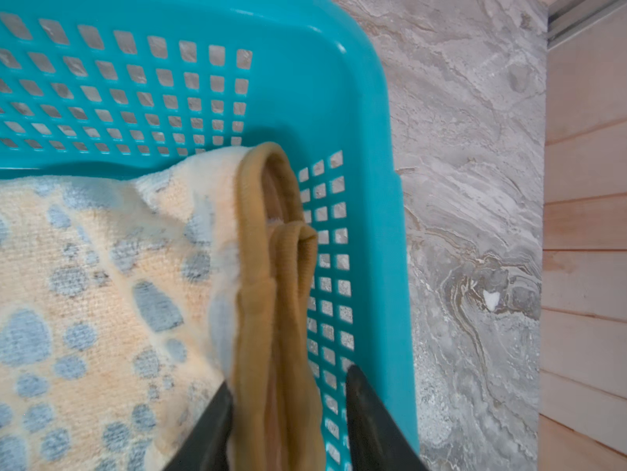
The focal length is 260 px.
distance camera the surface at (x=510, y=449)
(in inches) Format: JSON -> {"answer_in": 10.7}
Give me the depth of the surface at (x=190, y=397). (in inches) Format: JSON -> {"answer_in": 5.6}
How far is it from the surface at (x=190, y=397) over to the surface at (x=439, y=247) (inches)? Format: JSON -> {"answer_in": 8.8}
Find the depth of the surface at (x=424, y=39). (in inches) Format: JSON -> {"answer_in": 9.9}
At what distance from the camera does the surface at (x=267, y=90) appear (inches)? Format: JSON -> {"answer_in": 4.7}
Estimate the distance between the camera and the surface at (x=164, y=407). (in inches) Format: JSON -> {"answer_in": 5.6}
